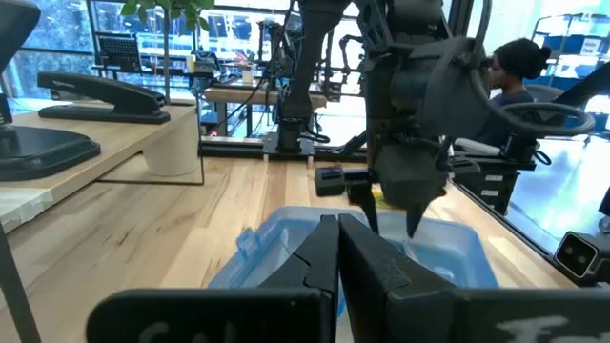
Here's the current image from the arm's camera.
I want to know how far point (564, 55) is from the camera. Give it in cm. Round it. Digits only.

379

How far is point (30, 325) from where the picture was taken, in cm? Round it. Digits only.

20

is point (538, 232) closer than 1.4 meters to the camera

no

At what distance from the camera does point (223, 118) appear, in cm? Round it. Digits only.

198

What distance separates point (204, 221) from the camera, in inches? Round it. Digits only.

18

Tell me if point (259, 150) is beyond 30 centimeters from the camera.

yes

